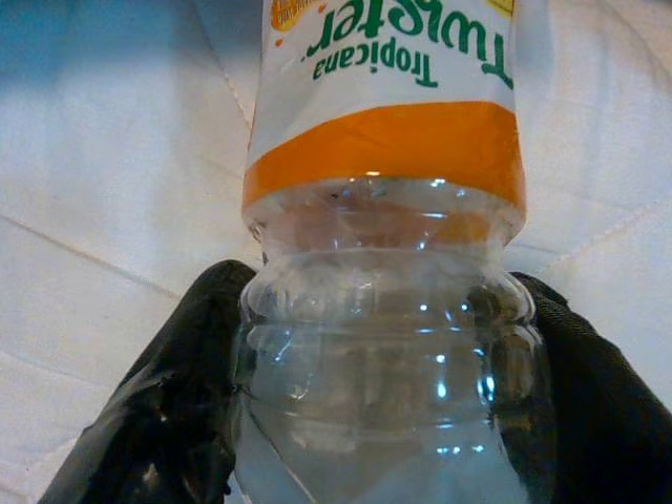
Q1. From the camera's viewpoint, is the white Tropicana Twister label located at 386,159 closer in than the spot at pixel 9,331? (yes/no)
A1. yes

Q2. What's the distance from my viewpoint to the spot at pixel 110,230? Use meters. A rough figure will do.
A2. about 0.11 m

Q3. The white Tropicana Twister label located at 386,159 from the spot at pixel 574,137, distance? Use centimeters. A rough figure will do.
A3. about 7 cm

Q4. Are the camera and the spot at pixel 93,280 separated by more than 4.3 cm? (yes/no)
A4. yes

